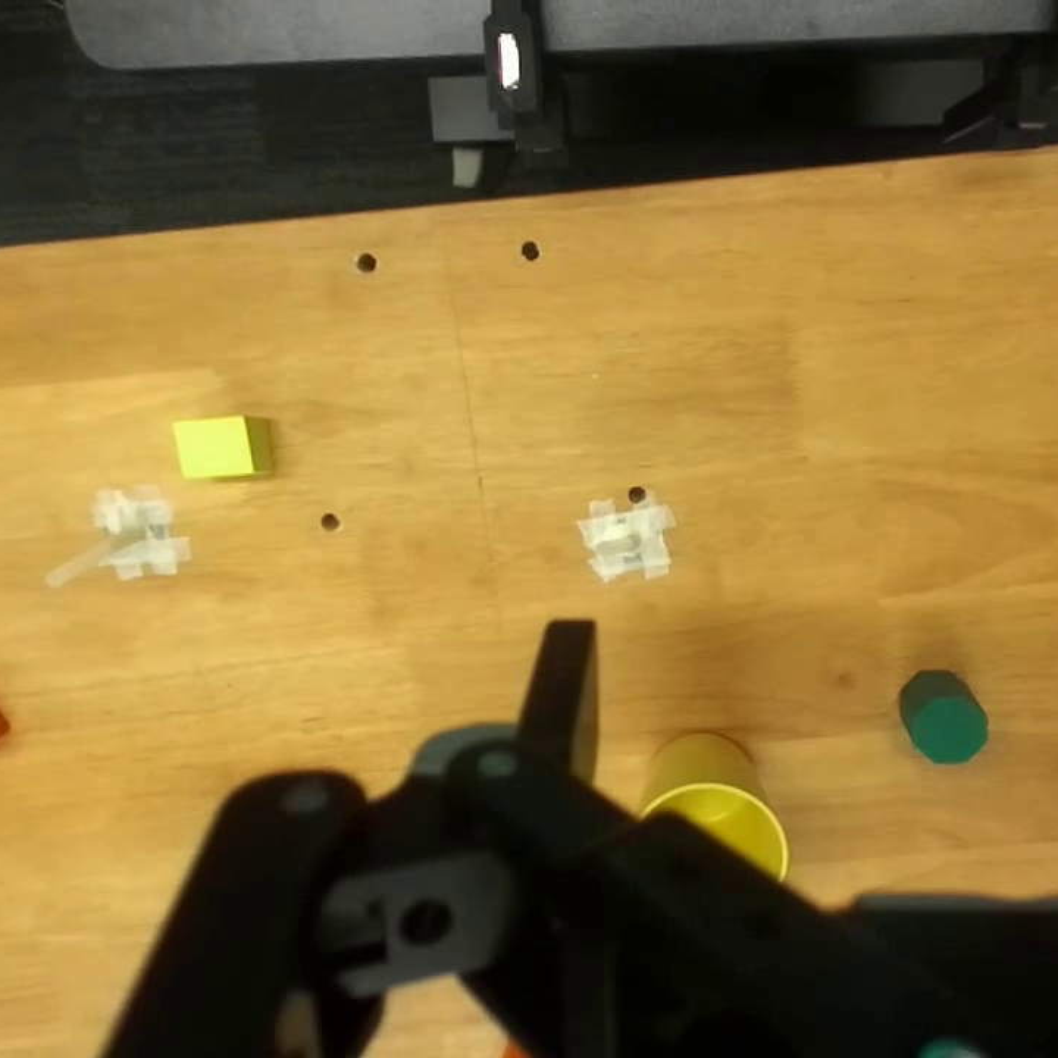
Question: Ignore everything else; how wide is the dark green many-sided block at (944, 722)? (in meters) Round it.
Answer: 0.04 m.

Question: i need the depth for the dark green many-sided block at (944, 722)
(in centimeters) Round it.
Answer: 55 cm.

